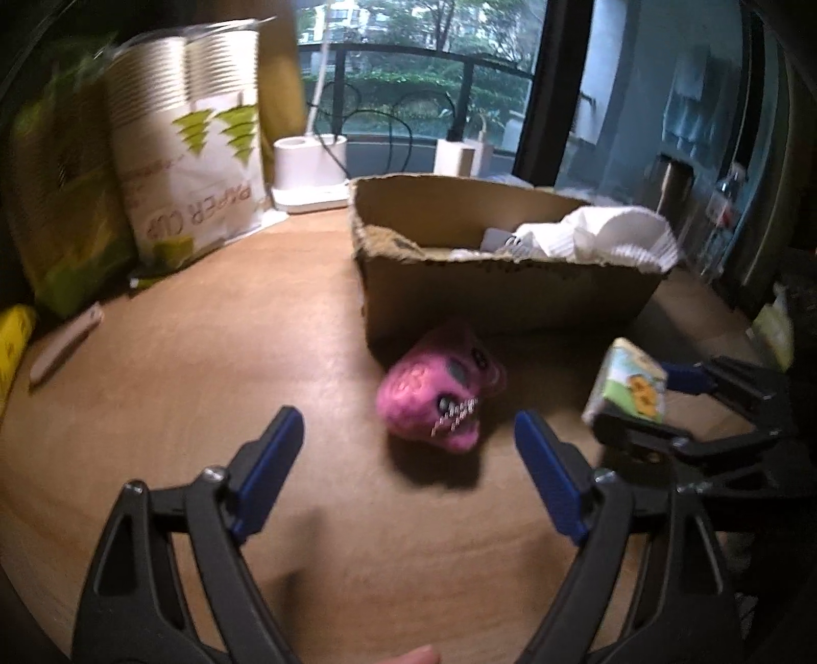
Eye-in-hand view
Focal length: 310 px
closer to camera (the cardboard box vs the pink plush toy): the pink plush toy
